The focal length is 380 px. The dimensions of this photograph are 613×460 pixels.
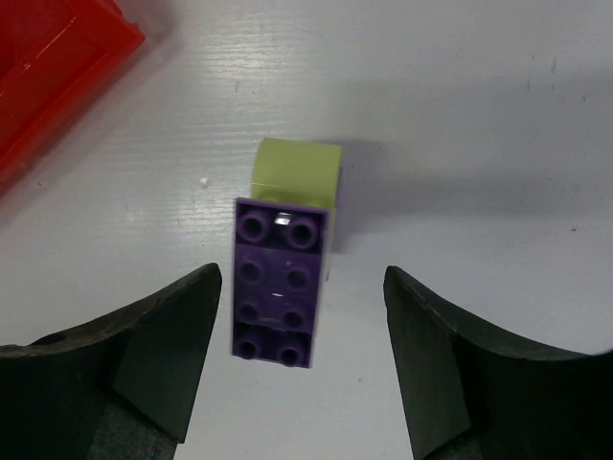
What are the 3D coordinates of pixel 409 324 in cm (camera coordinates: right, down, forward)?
(2.9, 2.9, 11.2)

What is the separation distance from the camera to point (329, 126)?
202 mm

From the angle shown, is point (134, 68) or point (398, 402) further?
point (398, 402)

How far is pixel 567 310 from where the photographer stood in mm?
223

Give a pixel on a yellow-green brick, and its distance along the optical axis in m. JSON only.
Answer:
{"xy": [298, 172], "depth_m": 0.143}

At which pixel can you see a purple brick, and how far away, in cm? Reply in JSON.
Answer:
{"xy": [278, 284], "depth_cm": 13.4}

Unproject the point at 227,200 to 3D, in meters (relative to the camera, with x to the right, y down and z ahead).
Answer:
(-0.051, -0.016, 0.223)

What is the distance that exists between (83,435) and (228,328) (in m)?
0.188

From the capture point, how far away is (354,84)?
194 millimetres

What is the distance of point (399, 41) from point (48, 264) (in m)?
0.260

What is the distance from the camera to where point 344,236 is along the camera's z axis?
22.3 cm

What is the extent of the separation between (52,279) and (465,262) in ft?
0.890

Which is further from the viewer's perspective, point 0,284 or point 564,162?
point 0,284

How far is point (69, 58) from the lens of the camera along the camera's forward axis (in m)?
0.166

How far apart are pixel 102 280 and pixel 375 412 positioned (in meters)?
0.209

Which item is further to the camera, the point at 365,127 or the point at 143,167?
the point at 143,167

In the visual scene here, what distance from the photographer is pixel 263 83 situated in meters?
0.198

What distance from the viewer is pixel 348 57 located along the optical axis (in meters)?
0.189

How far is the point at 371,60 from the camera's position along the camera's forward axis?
0.189m
